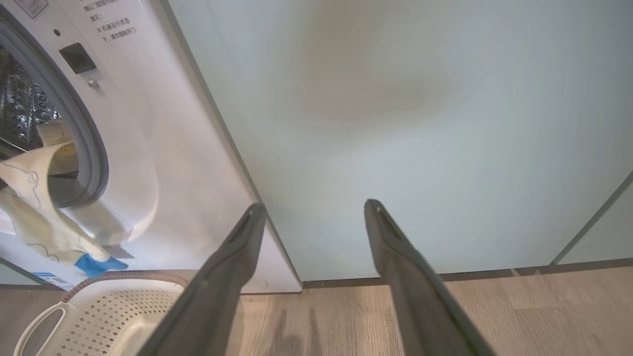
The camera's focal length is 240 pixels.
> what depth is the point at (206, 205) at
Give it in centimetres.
Somewhere near 29.9 cm.
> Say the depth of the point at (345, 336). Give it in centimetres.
The depth is 43.0 cm.
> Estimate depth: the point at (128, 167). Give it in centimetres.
Looks like 28.4 cm.
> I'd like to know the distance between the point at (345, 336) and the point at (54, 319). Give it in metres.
Best guess: 0.526 m.
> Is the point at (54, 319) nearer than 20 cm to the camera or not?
nope
